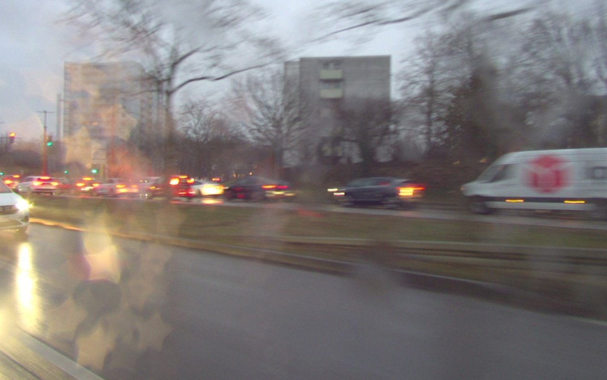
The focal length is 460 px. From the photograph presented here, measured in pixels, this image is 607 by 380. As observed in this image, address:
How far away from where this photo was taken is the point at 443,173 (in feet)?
125

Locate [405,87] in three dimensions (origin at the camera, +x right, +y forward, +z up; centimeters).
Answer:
(1132, 5108, 1099)

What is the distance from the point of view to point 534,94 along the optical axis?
3308 centimetres

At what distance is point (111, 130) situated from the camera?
62740mm

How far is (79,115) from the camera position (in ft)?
192

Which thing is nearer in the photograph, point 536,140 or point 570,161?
point 570,161

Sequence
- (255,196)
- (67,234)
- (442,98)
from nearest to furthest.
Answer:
(67,234) → (255,196) → (442,98)

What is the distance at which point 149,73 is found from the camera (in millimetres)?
17430

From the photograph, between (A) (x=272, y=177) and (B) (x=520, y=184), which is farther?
(A) (x=272, y=177)

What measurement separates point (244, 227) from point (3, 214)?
250 inches

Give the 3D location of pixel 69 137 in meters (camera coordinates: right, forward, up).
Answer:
(-29.86, 58.22, 6.48)

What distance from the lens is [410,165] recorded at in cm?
4116

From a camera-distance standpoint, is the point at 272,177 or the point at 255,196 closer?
the point at 255,196

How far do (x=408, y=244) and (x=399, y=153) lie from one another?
33.4 metres

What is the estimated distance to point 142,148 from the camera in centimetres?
6200

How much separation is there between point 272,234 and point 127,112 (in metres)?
13.6

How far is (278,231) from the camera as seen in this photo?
496 inches

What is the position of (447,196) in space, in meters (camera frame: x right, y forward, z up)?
(10.73, 34.92, -0.47)

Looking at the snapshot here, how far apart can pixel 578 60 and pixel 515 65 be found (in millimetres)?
23582

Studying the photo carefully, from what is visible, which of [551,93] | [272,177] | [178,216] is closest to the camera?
[178,216]

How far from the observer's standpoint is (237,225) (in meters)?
14.5

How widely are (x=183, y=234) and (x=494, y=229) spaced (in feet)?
24.2

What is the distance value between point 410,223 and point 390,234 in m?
1.48
